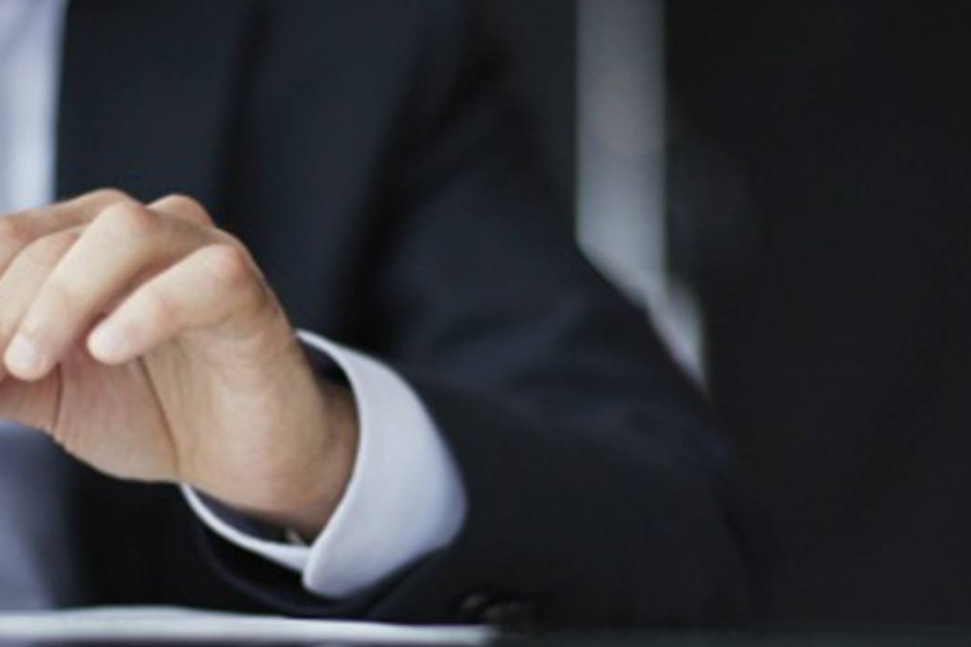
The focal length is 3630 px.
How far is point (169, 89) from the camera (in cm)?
139.8
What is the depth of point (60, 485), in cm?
132.0
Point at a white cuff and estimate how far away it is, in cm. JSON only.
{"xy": [375, 495], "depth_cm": 126.3}
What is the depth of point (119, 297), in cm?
115.5
